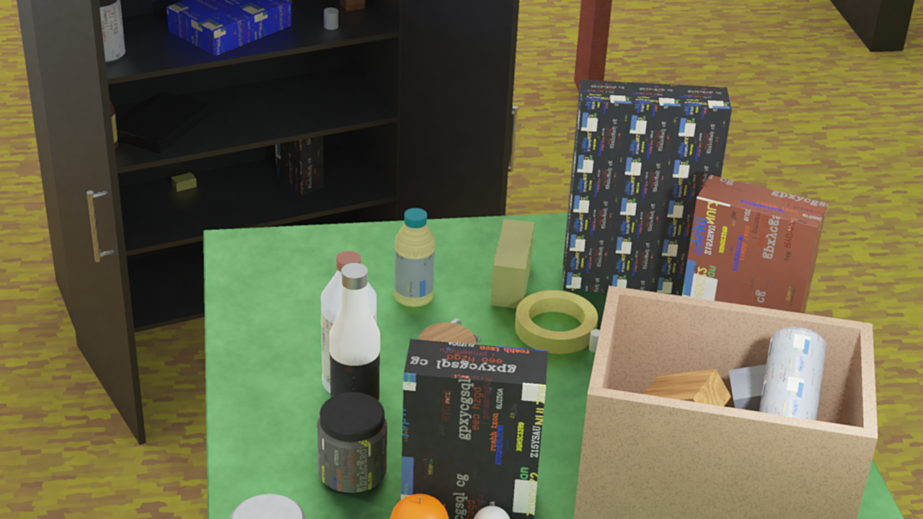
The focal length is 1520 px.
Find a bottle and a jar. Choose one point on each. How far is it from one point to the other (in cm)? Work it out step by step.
Bottle: at (355, 339), depth ≈ 177.7 cm
Jar: at (793, 373), depth ≈ 164.2 cm
Difference in the image plane ≈ 48.3 cm
Depth difference = 177.7 - 164.2 = 13.5 cm
Straight-line distance = √(difference in the image plane² + depth difference²) = √(48.3² + 13.5²) = 50.2 cm
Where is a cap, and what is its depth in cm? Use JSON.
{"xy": [593, 340], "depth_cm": 200.7}
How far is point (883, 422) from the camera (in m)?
3.182
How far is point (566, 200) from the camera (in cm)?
384.1
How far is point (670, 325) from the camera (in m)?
1.764
